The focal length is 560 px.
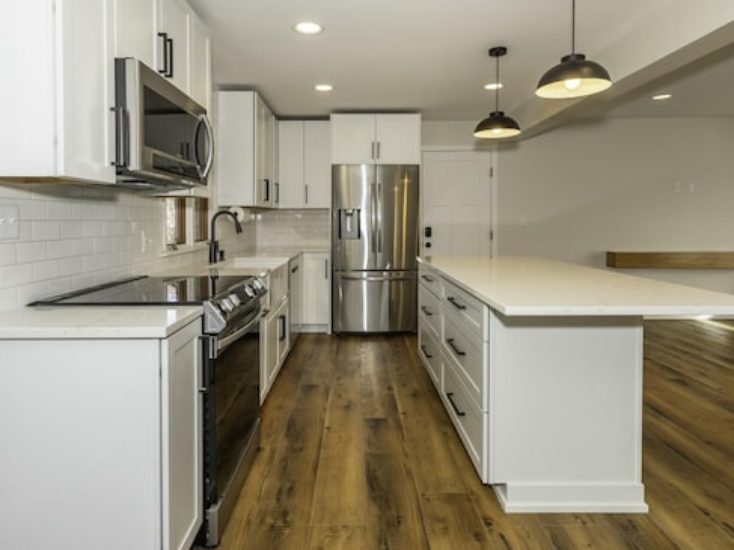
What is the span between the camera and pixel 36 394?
1.60m

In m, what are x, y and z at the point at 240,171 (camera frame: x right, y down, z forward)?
(-1.06, -0.88, 4.83)

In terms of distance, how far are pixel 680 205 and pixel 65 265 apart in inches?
247

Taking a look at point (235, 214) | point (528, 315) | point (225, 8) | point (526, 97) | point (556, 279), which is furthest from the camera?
point (526, 97)

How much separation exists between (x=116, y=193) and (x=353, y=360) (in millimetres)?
2417

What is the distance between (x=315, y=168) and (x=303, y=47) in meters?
2.22

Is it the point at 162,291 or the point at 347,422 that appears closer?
the point at 162,291

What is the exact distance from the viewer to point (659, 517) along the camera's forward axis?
2.06 m

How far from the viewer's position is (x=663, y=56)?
9.85 feet

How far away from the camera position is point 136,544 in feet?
5.27

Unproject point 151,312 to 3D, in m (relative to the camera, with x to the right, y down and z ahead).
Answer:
(-0.65, 0.11, 1.76)

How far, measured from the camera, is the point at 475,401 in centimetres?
239

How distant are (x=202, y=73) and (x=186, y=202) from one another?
3.27 feet

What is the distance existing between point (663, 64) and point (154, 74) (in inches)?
108

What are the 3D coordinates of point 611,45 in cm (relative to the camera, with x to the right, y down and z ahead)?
(162, -152, 363)

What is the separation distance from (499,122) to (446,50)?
0.60m

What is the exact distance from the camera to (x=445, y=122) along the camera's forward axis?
6295 millimetres

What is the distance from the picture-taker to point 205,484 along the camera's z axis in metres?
1.94

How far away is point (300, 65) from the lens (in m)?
4.13

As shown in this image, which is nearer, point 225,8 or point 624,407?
point 624,407

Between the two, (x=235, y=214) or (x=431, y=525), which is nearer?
(x=431, y=525)

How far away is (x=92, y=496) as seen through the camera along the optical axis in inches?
63.2

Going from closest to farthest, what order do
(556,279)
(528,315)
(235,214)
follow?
(528,315) → (556,279) → (235,214)
